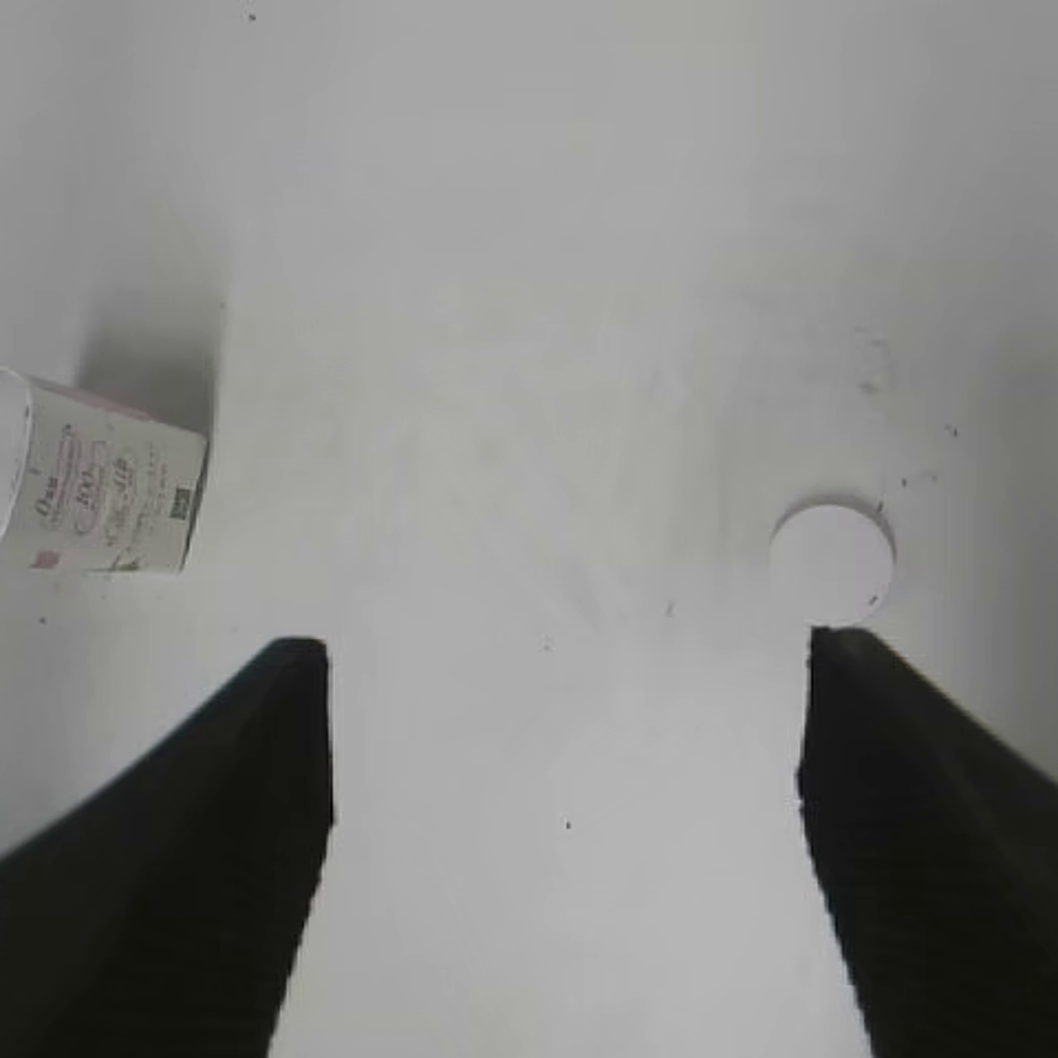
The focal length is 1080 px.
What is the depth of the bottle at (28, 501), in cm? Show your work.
Physical span ≈ 5.5 cm
Edge pixels: (21, 566), (41, 382)
Span in pixels = √((41 - 21)² + (566 - 382)²) = 185 px
Distance = focal length · physical span / span in pixels = 1080 · 5.5 / 185 = 32.1 cm
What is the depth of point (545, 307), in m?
0.38
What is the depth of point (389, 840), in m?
0.37
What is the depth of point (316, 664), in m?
0.11
